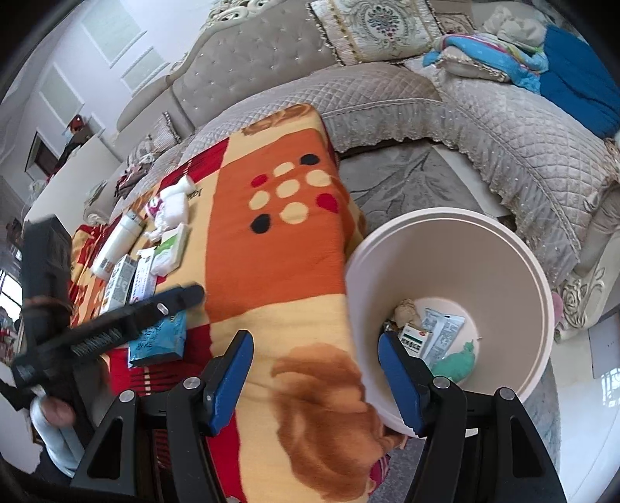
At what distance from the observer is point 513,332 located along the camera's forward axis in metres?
0.236

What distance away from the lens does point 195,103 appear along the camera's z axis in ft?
3.924

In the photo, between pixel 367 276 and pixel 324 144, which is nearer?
pixel 367 276

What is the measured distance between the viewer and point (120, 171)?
1397mm

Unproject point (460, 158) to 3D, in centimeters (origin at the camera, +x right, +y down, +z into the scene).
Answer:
(64.5, -51.0, 80.4)

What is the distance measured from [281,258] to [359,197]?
30.35 inches

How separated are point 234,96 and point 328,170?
4.717 ft

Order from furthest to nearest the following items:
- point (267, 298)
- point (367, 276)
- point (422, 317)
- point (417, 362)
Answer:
point (422, 317) > point (367, 276) > point (267, 298) > point (417, 362)

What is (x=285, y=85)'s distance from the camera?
0.995 m

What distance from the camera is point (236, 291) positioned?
0.227 metres

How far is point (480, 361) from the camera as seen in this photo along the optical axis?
1.075 ft

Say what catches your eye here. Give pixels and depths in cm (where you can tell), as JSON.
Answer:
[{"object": "white bin", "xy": [457, 220], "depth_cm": 25.1}, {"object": "blue packet", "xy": [159, 341], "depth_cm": 19.7}, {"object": "small carton", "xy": [412, 340], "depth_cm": 38.7}, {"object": "grey rug", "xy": [391, 185], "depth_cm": 88.1}, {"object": "quilted grey sofa", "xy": [503, 127]}]

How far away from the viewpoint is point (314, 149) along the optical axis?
1.032ft

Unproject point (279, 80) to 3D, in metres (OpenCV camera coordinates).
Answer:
(-0.201, -1.174, 1.081)

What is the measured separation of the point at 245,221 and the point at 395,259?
0.207m

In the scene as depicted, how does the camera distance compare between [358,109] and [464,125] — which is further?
[358,109]

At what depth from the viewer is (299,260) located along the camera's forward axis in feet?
0.712

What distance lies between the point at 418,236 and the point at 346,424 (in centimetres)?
24.5
